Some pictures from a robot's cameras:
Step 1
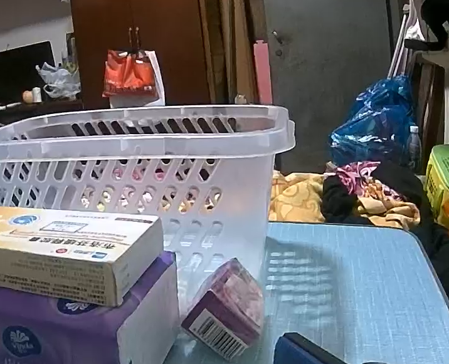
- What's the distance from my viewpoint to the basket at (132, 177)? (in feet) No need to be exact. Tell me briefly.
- About 1 ft.
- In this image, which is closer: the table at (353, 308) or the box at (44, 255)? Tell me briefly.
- the box
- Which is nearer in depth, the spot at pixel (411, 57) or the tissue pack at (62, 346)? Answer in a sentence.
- The tissue pack at (62, 346) is closer to the camera.
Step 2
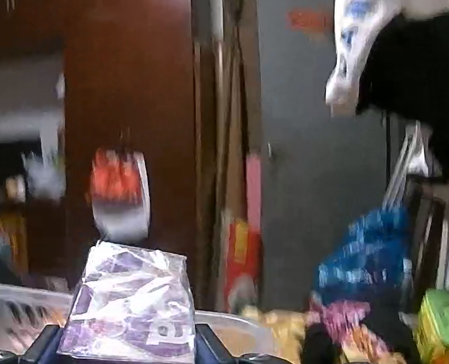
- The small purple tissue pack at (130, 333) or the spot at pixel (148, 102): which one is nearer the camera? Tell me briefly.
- The small purple tissue pack at (130, 333), it seems.
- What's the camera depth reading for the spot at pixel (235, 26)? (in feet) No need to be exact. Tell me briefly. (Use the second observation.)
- Depth: 10 ft.
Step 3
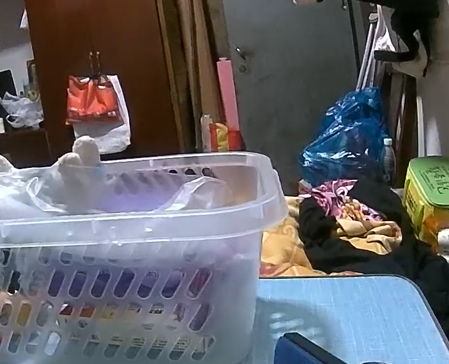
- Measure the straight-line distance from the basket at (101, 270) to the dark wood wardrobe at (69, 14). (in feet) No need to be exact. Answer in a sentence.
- The distance is about 8 ft.
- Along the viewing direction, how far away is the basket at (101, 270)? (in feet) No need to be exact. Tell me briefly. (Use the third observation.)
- Approximately 1 ft.
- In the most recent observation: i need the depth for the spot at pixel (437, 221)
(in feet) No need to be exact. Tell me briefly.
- Around 4 ft.
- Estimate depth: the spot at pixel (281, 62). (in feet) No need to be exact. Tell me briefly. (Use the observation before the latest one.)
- Roughly 9 ft from the viewpoint.
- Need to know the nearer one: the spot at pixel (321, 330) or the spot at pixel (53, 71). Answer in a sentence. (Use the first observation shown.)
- The spot at pixel (321, 330) is closer to the camera.
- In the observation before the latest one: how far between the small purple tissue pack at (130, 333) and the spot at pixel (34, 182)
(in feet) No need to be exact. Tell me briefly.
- 9 ft or so.
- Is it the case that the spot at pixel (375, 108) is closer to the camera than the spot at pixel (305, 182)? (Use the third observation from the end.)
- no
